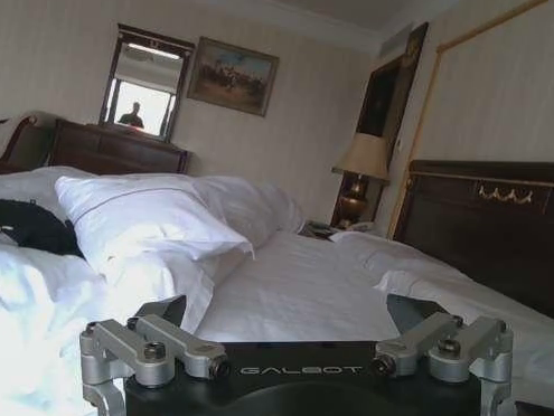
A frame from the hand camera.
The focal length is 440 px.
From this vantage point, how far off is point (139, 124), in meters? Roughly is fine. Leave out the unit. 4.2
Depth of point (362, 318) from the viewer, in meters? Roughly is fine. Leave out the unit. 1.3
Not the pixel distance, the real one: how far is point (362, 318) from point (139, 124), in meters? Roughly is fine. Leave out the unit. 3.5
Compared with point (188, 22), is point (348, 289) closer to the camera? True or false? true
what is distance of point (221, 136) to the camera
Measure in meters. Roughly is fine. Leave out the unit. 4.4
